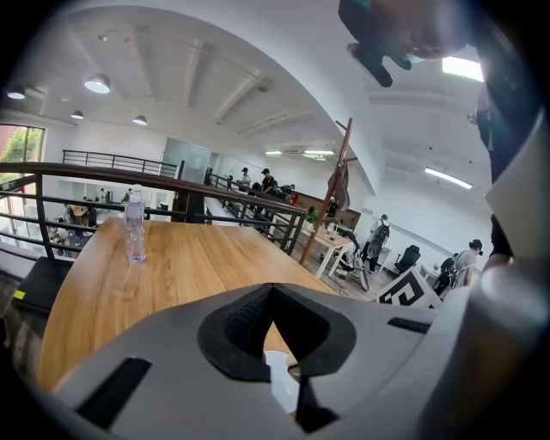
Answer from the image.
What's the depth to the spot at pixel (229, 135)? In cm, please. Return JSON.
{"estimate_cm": 515.9}
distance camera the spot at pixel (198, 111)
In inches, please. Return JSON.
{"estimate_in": 149.2}
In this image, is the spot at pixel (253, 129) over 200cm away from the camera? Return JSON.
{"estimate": true}
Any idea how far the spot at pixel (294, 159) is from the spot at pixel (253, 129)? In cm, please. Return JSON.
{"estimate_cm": 222.9}
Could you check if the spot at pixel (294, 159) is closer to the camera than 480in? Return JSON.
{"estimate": true}
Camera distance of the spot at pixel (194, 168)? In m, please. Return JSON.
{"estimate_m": 5.390}
